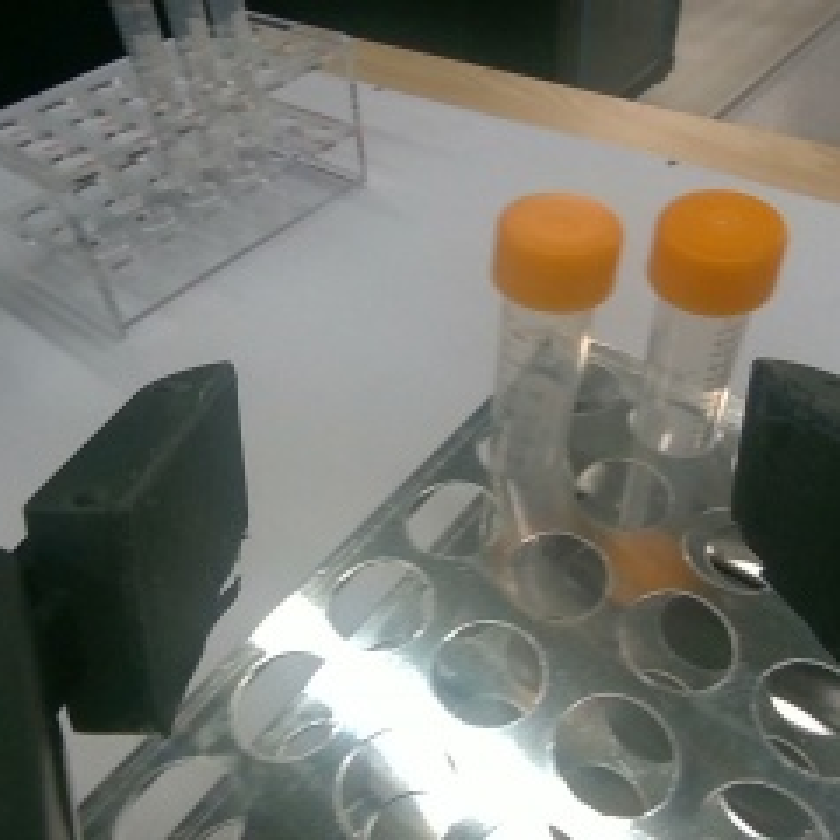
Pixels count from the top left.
I'm wondering whether the orange cap at <558, 246> is less wide than 3.3cm.
Answer:
Yes.
Depth of the orange cap at <558, 246> from the viewer?
Answer:
Close to 11.9cm.
